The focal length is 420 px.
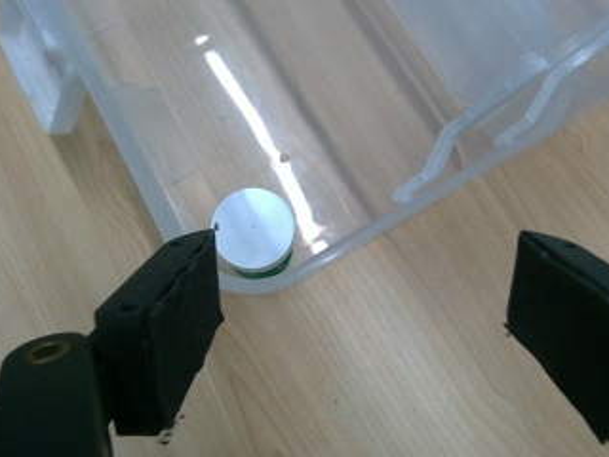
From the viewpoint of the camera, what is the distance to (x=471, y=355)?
0.247 meters

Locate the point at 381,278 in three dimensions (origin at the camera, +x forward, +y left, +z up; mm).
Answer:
(256, -48, -31)

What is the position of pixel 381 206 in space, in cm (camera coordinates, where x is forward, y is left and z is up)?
(26.7, -5.0, 1.4)

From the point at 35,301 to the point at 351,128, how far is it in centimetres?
21.8

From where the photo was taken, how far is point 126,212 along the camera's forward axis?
0.258 metres

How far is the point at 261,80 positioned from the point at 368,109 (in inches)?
2.97

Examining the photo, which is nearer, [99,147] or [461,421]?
[461,421]

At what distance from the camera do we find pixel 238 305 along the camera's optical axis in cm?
24.8

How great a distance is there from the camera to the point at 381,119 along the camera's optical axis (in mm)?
283

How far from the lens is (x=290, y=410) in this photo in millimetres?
235

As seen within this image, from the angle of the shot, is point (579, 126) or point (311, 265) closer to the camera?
point (311, 265)

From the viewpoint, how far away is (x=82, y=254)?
251 millimetres

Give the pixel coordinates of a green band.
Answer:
(263, 273)

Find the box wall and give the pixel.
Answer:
(459, 143)

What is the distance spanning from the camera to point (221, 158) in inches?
10.56

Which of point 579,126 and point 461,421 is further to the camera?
point 579,126

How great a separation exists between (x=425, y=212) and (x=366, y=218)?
40 mm

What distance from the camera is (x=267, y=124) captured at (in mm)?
276

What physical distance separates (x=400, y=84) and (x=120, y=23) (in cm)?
20.0
